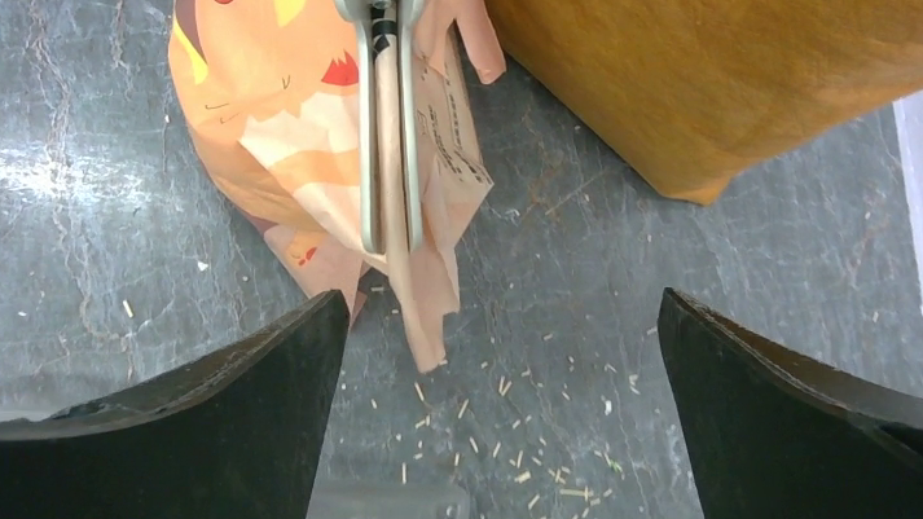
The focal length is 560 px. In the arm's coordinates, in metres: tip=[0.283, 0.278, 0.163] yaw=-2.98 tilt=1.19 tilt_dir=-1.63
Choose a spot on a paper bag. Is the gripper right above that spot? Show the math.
Paper bag: pixel (262, 47)
Where the gripper would land: (363, 342)
Gap right in the picture ≈ -0.063 m
Gap up in the picture ≈ 0.096 m
Picture right, in the arm's axes = (cos(yaw), sin(yaw)) = (cos(-2.98), sin(-2.98)) = (-0.987, -0.161)
Picture up, in the arm's axes = (-sin(yaw), cos(yaw)) = (0.161, -0.987)
Move = gap right × picture right + gap up × picture up = -0.063 × (-0.987, -0.161) + 0.096 × (0.161, -0.987) = (0.078, -0.085) m
New position = tip + move = (0.283, 0.278) + (0.078, -0.085) = (0.361, 0.193) m
Distance to move = √(0.078² + (-0.085)²) = 0.115 m
Lined up (within 0.02 m)? 0.115 ≥ 0.02, so no
